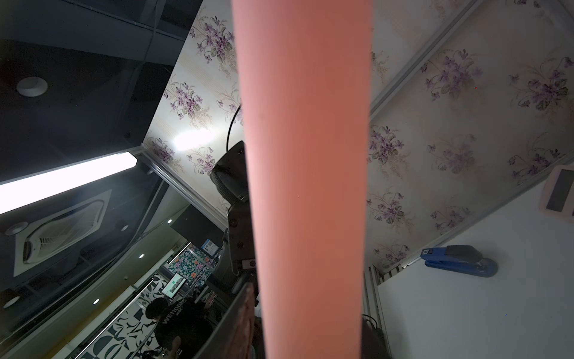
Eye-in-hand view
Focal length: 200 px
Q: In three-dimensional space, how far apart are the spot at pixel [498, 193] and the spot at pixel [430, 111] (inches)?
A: approx. 11.7 in
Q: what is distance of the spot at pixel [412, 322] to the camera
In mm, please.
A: approx. 491 mm
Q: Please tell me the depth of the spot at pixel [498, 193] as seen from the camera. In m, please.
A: approx. 0.571 m
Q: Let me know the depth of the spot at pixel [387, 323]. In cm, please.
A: approx. 54.2 cm
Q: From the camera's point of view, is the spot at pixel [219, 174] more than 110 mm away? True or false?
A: true
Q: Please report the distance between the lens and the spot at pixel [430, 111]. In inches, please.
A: approx. 21.6 in
